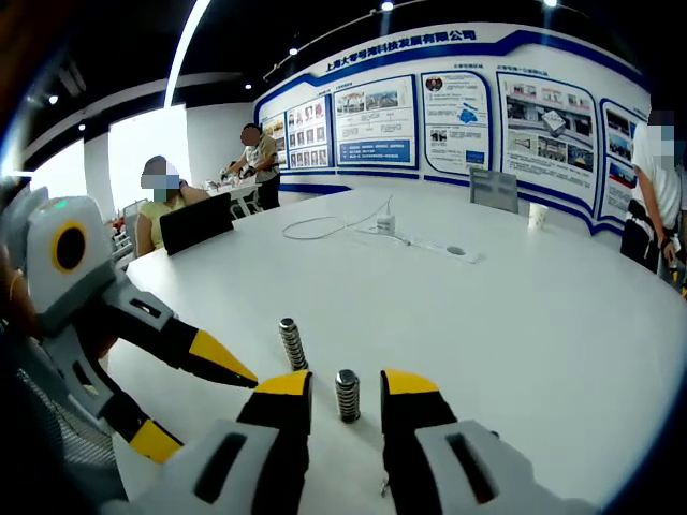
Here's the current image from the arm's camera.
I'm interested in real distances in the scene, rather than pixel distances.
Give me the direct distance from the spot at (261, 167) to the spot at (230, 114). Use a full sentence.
The distance of the spot at (261, 167) from the spot at (230, 114) is about 285.5 cm.
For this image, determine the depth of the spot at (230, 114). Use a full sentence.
In this image, the depth of the spot at (230, 114) is roughly 340.4 cm.
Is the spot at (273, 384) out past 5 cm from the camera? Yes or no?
Yes.
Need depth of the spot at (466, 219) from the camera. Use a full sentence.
Relative to the camera, the spot at (466, 219) sits at a depth of 62.3 cm.
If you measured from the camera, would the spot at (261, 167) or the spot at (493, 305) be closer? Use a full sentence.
From the camera's viewpoint, the closer of the spot at (261, 167) and the spot at (493, 305) is the spot at (493, 305).
